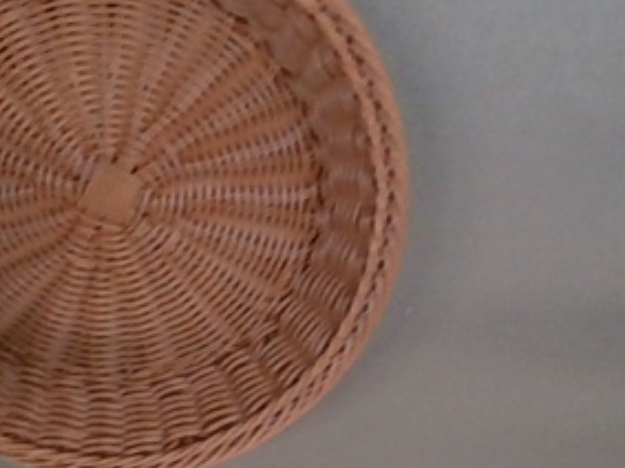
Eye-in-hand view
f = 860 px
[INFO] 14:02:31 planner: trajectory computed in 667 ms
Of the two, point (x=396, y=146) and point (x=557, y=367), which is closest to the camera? Point (x=396, y=146)
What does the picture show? A round, brown wicker basket with nothing visible inside sits on a plain grey surface, partly cut off at the left.
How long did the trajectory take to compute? 667 ms
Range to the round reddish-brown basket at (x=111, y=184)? 446 millimeters
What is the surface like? plain and grey
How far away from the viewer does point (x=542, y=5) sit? 465 millimeters
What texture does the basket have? woven, wicker-like
